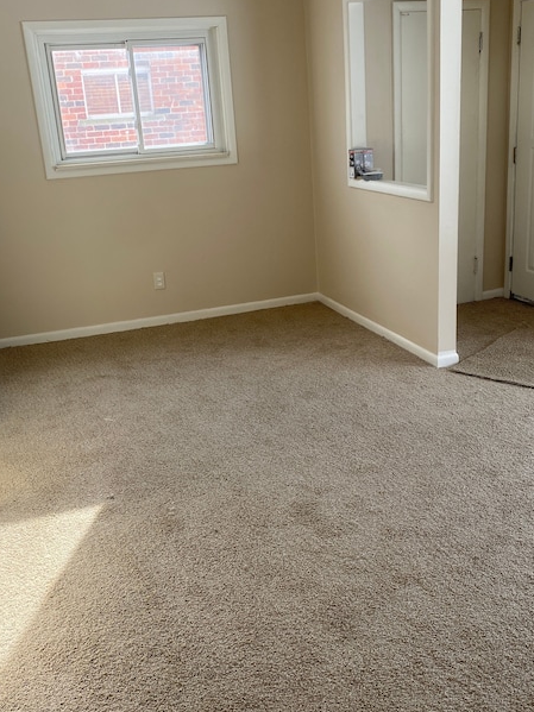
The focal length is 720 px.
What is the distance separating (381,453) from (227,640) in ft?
4.35

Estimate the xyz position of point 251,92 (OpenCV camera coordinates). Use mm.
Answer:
(-112, -1917, 5243)

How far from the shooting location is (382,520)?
2.80 m

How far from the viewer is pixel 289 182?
5.51 metres

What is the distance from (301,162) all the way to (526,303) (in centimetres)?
199

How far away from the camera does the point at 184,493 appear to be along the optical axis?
3.12m

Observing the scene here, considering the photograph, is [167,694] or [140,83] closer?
[167,694]

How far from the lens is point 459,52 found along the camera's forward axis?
3.75m

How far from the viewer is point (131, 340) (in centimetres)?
517

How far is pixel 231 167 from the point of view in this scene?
533 cm

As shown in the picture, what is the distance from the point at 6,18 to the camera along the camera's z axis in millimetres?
4590

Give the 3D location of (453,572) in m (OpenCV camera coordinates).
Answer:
(0.64, 0.74, 2.47)

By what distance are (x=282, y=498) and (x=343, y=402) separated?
1021 millimetres

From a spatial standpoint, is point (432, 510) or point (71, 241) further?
point (71, 241)

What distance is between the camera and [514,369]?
4.14 meters

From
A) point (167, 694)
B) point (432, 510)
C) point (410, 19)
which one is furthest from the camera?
point (410, 19)

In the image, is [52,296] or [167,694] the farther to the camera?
[52,296]

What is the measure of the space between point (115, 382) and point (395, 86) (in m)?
2.69

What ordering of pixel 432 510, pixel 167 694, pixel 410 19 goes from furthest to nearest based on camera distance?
pixel 410 19, pixel 432 510, pixel 167 694

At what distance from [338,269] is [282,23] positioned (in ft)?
5.93

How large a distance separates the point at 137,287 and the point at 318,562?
325 cm

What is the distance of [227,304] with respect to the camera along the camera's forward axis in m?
5.63

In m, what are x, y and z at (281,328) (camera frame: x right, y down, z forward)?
(0.10, -0.20, 5.22)
